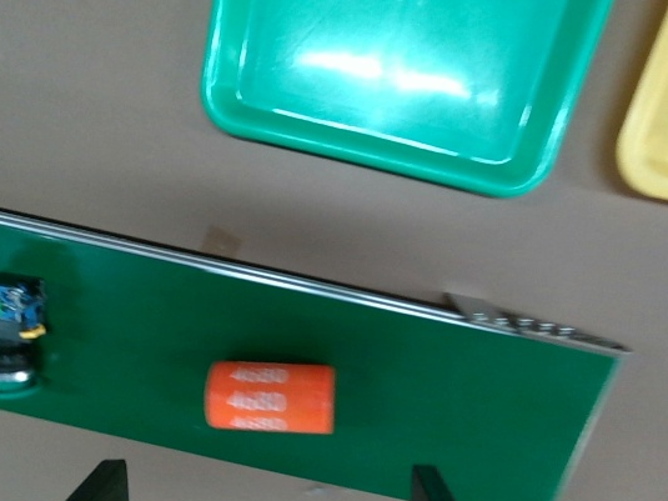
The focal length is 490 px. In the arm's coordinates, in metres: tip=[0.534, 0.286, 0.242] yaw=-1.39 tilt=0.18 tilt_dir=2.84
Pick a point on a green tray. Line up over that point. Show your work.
Green tray: at (445, 91)
Spot straight below the gripper: (308, 318)
Offset right in the image ≈ 0.095 m
Offset up in the image ≈ 0.151 m
Image right, in the arm's axes = (cos(yaw), sin(yaw)) = (cos(-1.39), sin(-1.39)) = (0.180, -0.984)
Image up, in the arm's axes = (-sin(yaw), cos(yaw)) = (0.984, 0.180)
Move = offset right × image right + offset up × image up = 0.095 × (0.180, -0.984) + 0.151 × (0.984, 0.180) = (0.166, -0.066) m
Target = tip + move = (0.534, 0.286) + (0.166, -0.066) = (0.700, 0.220) m
Distance to move = √(0.166² + (-0.066)²) = 0.179 m
Lined up before moving (within 0.02 m)? 0.179 ≥ 0.02, so no
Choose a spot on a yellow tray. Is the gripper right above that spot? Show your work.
Yellow tray: at (661, 133)
Spot straight below the gripper: (308, 318)
Offset right in the image ≈ 0.249 m
Offset up in the image ≈ 0.122 m
Image right, in the arm's axes = (cos(yaw), sin(yaw)) = (cos(-1.39), sin(-1.39)) = (0.180, -0.984)
Image up, in the arm's axes = (-sin(yaw), cos(yaw)) = (0.984, 0.180)
Move = offset right × image right + offset up × image up = 0.249 × (0.180, -0.984) + 0.122 × (0.984, 0.180) = (0.165, -0.223) m
Target = tip + move = (0.534, 0.286) + (0.165, -0.223) = (0.699, 0.063) m
Distance to move = √(0.165² + (-0.223)²) = 0.277 m
Lined up (within 0.02 m)? 0.277 ≥ 0.02, so no
